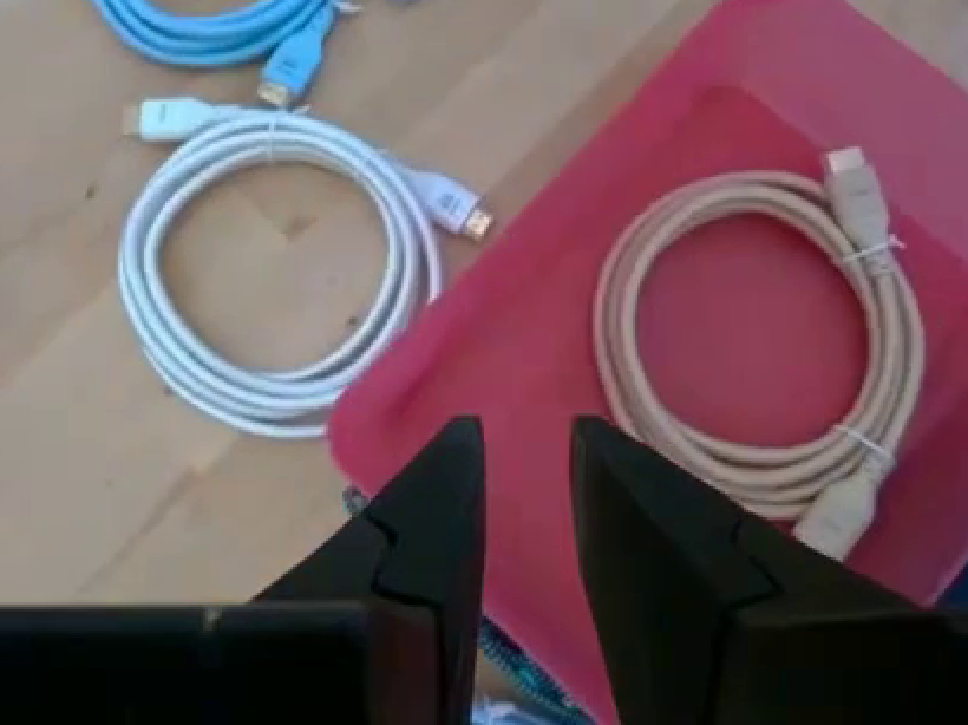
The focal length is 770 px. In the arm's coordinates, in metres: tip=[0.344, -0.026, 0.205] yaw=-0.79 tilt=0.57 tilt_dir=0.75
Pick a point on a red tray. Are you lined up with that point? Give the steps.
Red tray: pixel (756, 88)
Where the gripper would land: (470, 467)
Offset right in the picture ≈ 0.131 m
Offset up in the picture ≈ 0.168 m
Picture right, in the arm's axes = (cos(yaw), sin(yaw)) = (cos(-0.79), sin(-0.79)) = (0.704, -0.710)
Picture up, in the arm's axes = (-sin(yaw), cos(yaw)) = (0.710, 0.704)
Move = offset right × picture right + offset up × picture up = 0.131 × (0.704, -0.710) + 0.168 × (0.710, 0.704) = (0.212, 0.025) m
Target = tip + move = (0.344, -0.026) + (0.212, 0.025) = (0.556, -0.001) m
Length of the move = √(0.212² + 0.025²) = 0.213 m
Lined up (within 0.02 m)? 0.213 ≥ 0.02, so no
